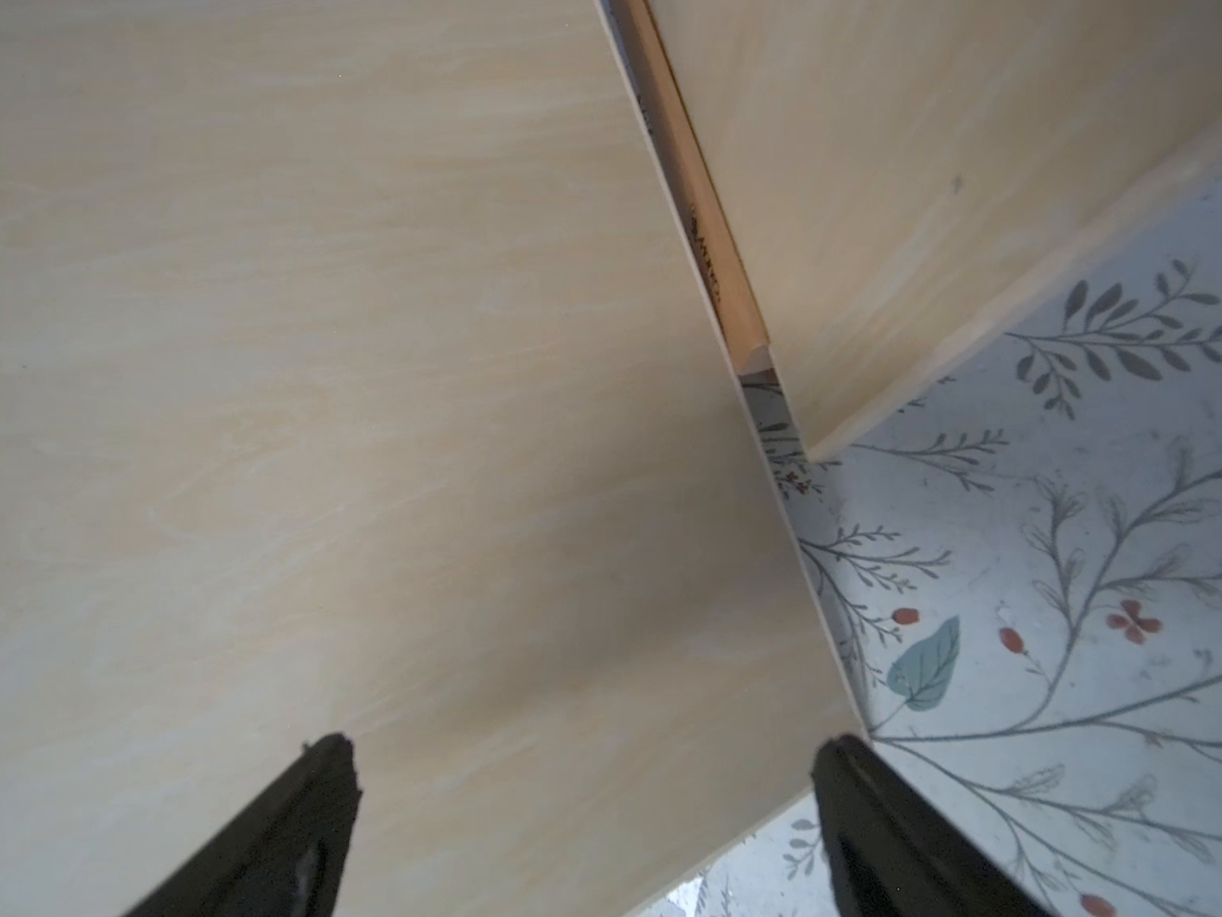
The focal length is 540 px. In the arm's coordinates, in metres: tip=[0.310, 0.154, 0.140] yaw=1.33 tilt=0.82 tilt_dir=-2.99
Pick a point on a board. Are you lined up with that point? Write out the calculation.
Board: pixel (307, 454)
Going straight down, the gripper lands at: (692, 705)
Error right in the image: about -0.085 m
Error up in the image: about 0.062 m
Image right, in the arm's axes = (cos(yaw), sin(yaw)) = (cos(1.33), sin(1.33)) = (0.238, 0.971)
Image up, in the arm's axes = (-sin(yaw), cos(yaw)) = (-0.971, 0.238)
Move = error right * image right + error up * image up = -0.085 * (0.238, 0.971) + 0.062 * (-0.971, 0.238) = (-0.080, -0.068) m
Target = tip + move = (0.310, 0.154) + (-0.080, -0.068) = (0.230, 0.086) m
Length of the move = sqrt((-0.080)^2 + (-0.068)^2) = 0.105 m
Lined up (within 0.02 m)? 0.105 >= 0.02, so no
